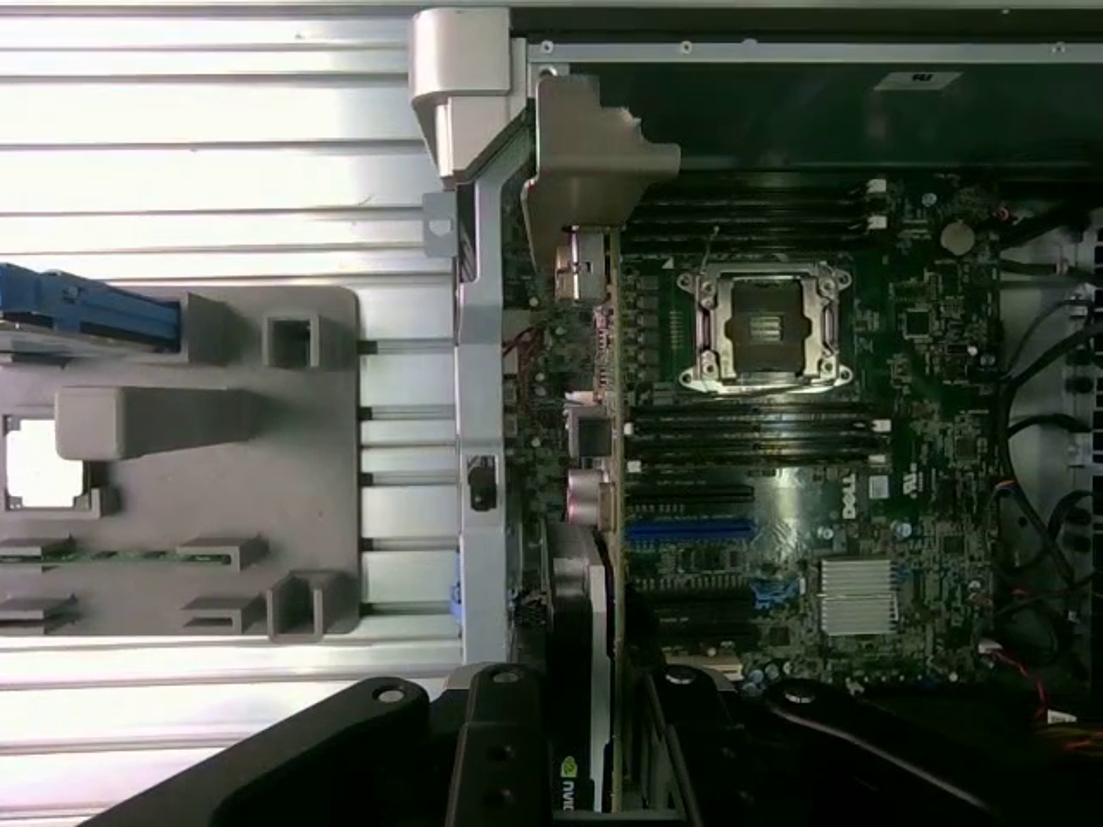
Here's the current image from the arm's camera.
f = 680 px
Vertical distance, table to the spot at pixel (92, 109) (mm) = 0
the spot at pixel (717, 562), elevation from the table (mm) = 16
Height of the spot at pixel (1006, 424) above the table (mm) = 19
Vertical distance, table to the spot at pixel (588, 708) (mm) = 278
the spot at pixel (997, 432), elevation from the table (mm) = 17
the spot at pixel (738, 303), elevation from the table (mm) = 19
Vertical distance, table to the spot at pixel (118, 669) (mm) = 0
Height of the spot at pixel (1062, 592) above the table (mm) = 33
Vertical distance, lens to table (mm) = 409
